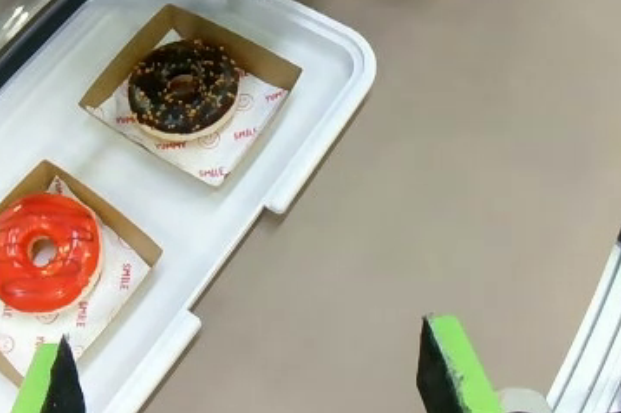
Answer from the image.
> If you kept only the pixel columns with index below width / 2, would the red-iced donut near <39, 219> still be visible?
yes
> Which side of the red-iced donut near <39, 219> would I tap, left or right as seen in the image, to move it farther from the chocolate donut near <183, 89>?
right
